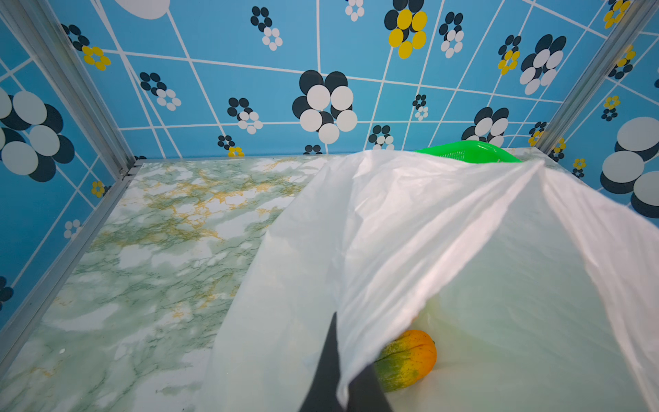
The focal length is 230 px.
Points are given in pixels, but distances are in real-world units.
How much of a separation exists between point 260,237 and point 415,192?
0.363 meters

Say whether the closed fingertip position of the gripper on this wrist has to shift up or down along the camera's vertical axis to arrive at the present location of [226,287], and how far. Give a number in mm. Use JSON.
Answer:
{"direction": "down", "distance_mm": 81}

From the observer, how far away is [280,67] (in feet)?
1.597

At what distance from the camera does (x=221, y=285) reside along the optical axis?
33.7 centimetres

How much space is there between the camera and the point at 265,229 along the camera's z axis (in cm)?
41.6

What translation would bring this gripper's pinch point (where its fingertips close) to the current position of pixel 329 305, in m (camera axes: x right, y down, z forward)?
(-0.008, 0.022, 0.062)

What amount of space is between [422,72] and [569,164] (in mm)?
563

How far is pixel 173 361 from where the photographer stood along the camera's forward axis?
27.0 centimetres

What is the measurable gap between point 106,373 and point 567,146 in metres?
1.102

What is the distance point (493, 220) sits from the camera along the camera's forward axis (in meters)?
0.067

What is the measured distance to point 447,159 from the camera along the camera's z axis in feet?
0.343

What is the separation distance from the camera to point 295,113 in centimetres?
55.2

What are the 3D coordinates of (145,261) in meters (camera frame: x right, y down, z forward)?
(-0.304, 0.100, 0.352)

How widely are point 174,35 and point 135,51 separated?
77mm

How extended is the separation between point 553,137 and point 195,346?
101.2 cm

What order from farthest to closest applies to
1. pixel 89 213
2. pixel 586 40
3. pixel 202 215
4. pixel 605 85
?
1. pixel 605 85
2. pixel 586 40
3. pixel 89 213
4. pixel 202 215

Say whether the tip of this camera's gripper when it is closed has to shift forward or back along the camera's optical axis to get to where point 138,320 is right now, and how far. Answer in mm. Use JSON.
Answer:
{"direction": "forward", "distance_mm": 202}

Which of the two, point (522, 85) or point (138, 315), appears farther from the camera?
point (522, 85)

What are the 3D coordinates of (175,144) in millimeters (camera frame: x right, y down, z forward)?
(-394, -102, 536)

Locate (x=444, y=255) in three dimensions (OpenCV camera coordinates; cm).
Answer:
(2.8, 1.7, 6.5)

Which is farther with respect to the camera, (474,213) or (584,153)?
(584,153)

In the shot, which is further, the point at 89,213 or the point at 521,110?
the point at 521,110

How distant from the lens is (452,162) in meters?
0.102

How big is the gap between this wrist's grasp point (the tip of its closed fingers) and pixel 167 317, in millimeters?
327

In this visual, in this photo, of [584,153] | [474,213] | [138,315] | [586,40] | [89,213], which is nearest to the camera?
[474,213]

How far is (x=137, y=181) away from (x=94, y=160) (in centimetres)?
10.1

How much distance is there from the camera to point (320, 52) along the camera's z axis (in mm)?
485
